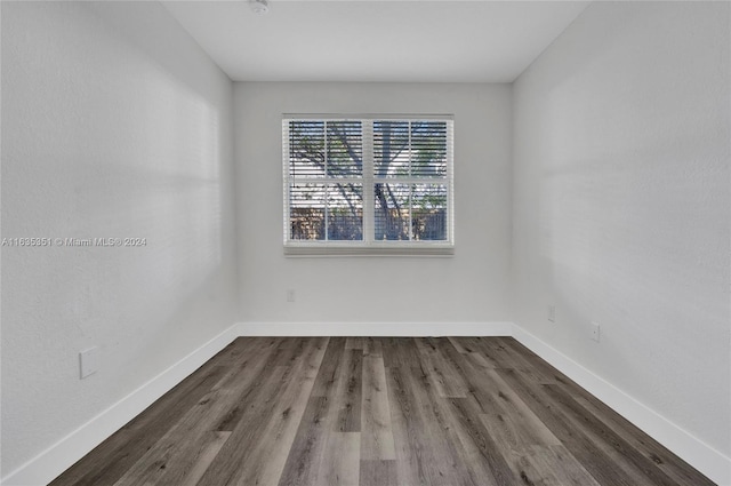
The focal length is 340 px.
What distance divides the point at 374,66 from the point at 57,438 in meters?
3.12

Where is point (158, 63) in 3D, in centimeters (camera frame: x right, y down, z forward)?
(-130, -112, 213)

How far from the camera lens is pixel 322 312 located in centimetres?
332

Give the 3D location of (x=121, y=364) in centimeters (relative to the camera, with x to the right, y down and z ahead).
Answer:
(-128, 64, 179)

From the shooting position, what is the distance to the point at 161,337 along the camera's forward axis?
2.12 metres

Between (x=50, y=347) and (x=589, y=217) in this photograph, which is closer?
(x=50, y=347)

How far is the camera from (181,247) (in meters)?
2.35

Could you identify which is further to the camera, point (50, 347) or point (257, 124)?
point (257, 124)

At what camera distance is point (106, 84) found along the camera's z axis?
172cm

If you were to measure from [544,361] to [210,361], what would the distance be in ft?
8.57

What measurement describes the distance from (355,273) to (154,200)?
1804 mm

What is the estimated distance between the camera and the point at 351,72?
3.07 meters

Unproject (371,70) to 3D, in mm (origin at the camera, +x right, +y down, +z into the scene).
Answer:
(56, -1535, 3025)

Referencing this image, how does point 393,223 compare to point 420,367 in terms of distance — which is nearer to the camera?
point 420,367

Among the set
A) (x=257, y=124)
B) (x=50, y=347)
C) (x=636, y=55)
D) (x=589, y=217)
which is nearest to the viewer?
(x=50, y=347)

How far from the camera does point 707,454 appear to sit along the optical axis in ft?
4.63

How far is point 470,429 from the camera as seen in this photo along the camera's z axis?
5.65ft

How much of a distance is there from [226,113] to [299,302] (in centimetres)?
188

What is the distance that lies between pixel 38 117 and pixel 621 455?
2870mm

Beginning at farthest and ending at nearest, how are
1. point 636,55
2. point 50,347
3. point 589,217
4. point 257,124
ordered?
point 257,124, point 589,217, point 636,55, point 50,347

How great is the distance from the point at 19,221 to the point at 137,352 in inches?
36.3

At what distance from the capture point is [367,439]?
5.38ft

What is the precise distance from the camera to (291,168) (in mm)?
3336
